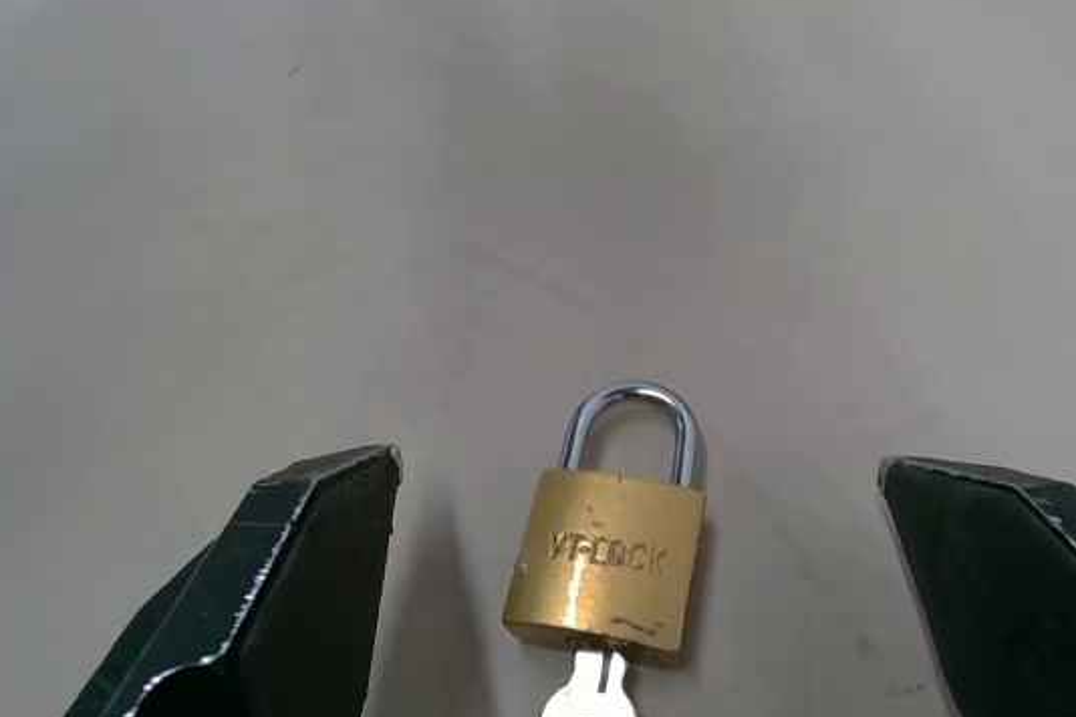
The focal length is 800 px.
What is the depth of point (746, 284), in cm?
14.0
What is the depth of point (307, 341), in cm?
14.0
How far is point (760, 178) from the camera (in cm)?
15.6
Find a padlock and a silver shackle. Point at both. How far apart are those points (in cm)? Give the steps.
Padlock: pixel (609, 540), depth ≈ 10.3 cm
Silver shackle: pixel (619, 393), depth ≈ 12.7 cm
Offset across the image ≈ 2.0 cm
Depth offset = 12.7 - 10.3 = 2.4 cm
Straight-line distance = sqrt(offset across the image^2 + depth offset^2) = sqrt(2.0^2 + 2.4^2) = 3.1 cm
